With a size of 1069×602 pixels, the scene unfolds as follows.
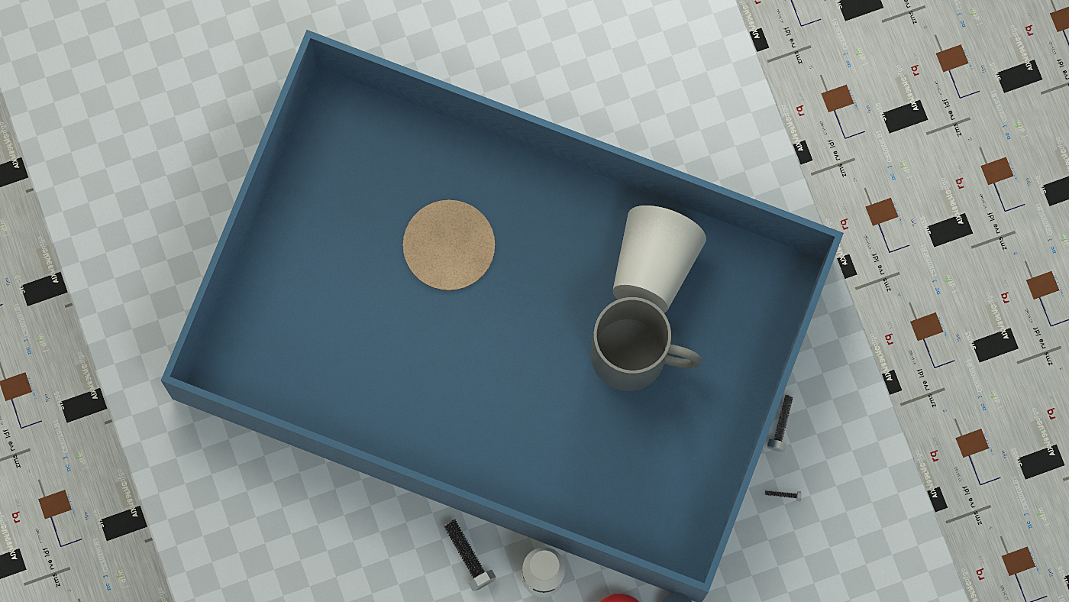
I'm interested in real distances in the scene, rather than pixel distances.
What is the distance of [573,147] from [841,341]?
13.95 inches

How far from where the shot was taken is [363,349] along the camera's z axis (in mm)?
3377

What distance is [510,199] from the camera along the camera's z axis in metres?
3.41

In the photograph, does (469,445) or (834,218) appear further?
(834,218)

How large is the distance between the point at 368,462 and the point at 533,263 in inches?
11.99

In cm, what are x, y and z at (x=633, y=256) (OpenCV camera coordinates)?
(10.3, -4.7, 331.6)

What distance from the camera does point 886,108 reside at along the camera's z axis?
4.20m

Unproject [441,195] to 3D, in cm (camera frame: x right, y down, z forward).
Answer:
(-10.0, -11.3, 341.0)

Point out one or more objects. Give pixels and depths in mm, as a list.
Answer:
- coaster (449, 245): 3396 mm
- bolt (469, 557): 3321 mm

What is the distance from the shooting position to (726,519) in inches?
130.00

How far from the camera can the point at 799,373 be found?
3381 mm

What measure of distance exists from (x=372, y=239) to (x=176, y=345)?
266 millimetres

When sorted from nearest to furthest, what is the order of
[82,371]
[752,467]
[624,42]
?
[752,467], [624,42], [82,371]

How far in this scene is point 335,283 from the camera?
339.0 cm

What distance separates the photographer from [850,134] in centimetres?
419.6

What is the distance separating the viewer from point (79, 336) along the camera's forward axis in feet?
13.56

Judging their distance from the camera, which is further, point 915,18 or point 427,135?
point 915,18

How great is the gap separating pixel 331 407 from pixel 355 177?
0.825 ft
